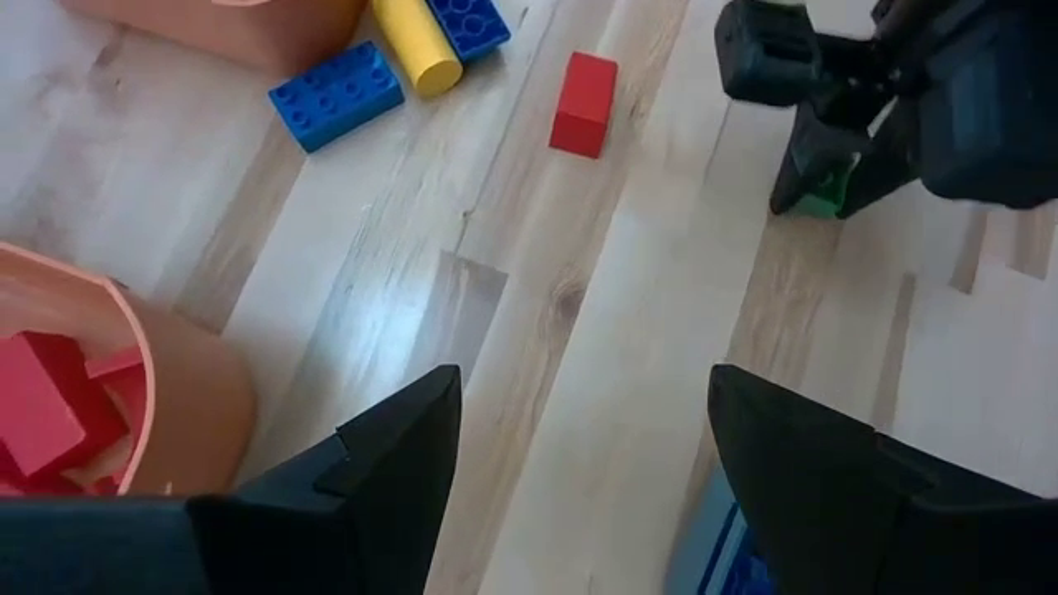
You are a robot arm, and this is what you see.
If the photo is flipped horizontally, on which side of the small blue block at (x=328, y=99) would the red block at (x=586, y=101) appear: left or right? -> left
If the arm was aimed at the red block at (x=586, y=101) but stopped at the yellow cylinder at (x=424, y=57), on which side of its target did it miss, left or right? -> left
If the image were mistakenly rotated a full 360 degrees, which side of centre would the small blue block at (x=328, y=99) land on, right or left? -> left
